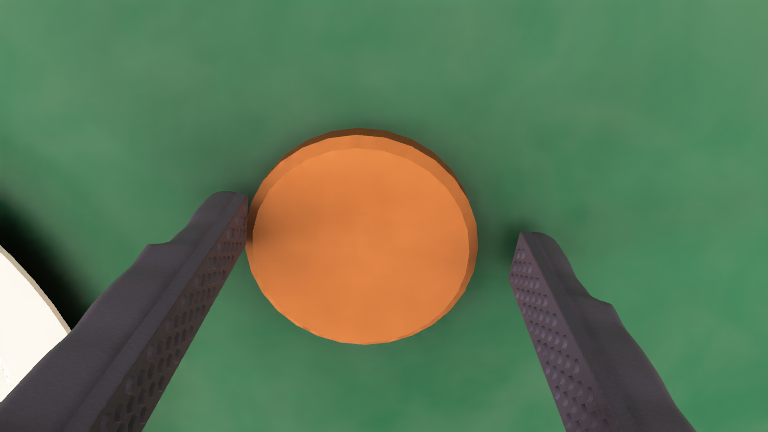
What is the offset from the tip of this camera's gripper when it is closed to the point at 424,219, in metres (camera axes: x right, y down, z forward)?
(0.013, -0.005, -0.004)

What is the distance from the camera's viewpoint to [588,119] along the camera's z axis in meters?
0.162

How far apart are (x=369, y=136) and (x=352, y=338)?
6.7 cm

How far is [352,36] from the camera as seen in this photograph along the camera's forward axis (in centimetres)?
15.4

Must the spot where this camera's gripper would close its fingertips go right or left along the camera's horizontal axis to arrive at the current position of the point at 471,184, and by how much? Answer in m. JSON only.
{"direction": "right", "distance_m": 0.028}

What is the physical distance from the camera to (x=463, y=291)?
6.93 inches

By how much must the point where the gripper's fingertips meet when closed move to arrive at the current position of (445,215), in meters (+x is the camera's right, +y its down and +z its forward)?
(0.019, -0.007, -0.005)

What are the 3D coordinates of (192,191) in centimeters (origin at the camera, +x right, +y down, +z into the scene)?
(-6.0, -0.8, 17.4)

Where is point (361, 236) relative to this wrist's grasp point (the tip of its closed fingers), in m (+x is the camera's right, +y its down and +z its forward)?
(-0.006, 0.000, -0.002)

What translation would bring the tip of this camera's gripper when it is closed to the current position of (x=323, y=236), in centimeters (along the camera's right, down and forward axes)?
(-1.8, 0.0, -0.1)

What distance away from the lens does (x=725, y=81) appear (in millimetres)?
157

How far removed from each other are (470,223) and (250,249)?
6.7cm

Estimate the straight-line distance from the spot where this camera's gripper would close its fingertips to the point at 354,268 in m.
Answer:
0.013

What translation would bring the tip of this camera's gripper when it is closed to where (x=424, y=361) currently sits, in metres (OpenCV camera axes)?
(0.015, 0.045, 0.030)

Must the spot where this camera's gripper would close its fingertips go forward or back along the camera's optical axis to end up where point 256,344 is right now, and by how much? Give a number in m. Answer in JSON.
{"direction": "forward", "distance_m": 0.028}

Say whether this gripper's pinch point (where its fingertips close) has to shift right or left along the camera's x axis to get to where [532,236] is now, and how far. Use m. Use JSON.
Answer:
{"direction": "right", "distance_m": 0.044}

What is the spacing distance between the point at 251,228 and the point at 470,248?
6.6cm

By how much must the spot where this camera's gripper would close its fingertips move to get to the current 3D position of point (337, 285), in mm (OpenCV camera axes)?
(-14, 15, 5)

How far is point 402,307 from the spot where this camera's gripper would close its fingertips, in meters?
0.025

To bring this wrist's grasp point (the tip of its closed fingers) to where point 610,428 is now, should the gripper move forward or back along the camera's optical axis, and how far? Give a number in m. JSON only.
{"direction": "back", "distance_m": 0.072}
